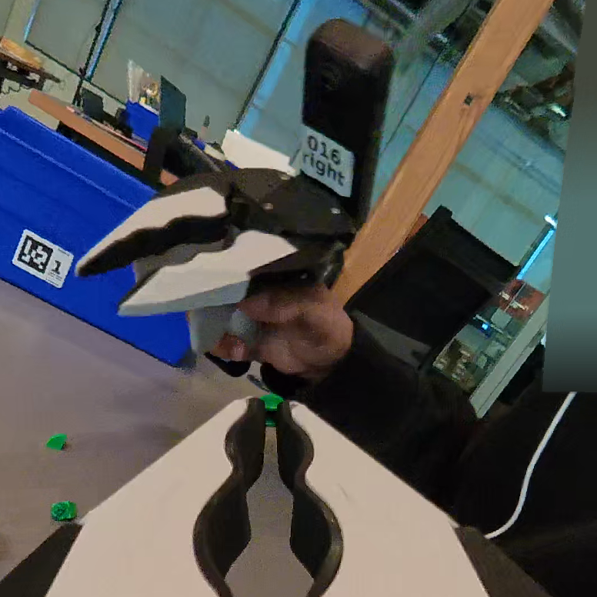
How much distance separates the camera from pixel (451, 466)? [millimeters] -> 420
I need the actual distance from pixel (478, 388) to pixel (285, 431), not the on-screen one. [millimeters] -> 4317
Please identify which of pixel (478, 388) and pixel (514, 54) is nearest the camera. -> pixel (514, 54)
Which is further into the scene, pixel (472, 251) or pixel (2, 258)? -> pixel (472, 251)
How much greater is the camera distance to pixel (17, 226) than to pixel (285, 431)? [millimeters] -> 379
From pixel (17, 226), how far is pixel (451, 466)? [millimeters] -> 373
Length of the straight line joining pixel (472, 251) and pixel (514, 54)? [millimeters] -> 1315
